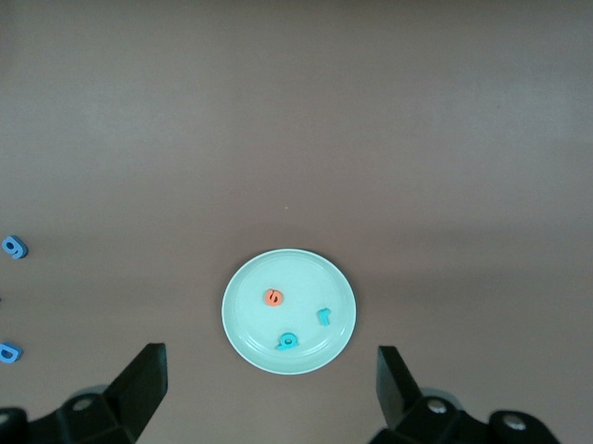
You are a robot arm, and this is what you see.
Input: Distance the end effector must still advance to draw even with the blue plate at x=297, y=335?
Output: Close to 37.7 centimetres.
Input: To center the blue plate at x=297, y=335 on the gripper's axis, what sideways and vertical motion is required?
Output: The gripper should go 1.3 centimetres right and 15.9 centimetres down.
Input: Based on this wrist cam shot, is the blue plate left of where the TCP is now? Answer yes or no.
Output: no
